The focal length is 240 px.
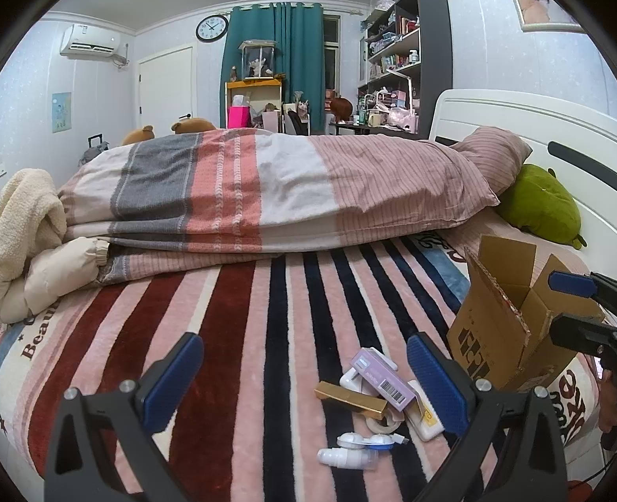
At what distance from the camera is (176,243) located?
1.476 ft

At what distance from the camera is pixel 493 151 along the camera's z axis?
48.2cm

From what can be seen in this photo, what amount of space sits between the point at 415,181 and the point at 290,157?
304mm

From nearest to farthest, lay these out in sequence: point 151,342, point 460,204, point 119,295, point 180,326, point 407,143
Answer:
point 151,342, point 180,326, point 119,295, point 460,204, point 407,143

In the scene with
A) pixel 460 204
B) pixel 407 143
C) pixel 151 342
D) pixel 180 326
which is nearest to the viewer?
pixel 151 342

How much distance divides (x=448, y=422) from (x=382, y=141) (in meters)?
0.67

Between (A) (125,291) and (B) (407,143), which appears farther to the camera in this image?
(B) (407,143)

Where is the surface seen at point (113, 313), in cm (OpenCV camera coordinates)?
(-36.5, 11.1, 33.3)

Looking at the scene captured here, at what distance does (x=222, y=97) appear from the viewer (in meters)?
2.28

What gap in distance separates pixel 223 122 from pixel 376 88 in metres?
1.75

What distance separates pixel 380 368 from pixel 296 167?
1.484 feet

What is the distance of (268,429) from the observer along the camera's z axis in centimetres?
21.3

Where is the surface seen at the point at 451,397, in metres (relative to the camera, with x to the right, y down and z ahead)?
(0.051, 0.051, 0.063)

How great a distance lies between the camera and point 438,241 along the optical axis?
61.7 centimetres

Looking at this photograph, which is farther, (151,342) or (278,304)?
(278,304)

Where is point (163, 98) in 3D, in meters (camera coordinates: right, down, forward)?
(-1.848, -1.996, 2.247)

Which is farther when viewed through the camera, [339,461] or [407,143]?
[407,143]

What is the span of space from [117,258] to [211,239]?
233mm

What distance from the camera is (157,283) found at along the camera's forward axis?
0.42 m

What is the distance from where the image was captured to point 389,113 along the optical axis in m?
1.45

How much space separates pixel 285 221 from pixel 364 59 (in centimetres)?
266.9

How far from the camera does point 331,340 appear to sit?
1.113 ft

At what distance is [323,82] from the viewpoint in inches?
92.54
